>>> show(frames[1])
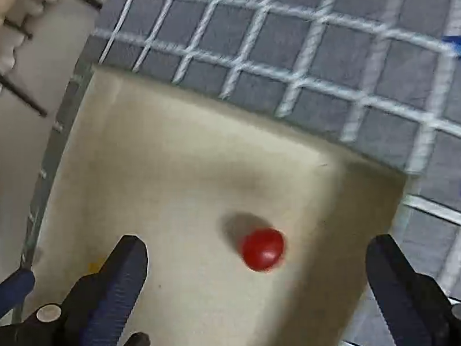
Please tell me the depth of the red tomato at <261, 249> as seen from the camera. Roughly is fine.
168 millimeters
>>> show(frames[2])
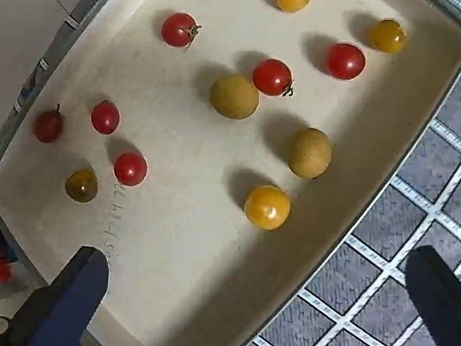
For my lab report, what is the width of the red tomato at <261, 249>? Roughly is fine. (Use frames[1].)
24 millimeters
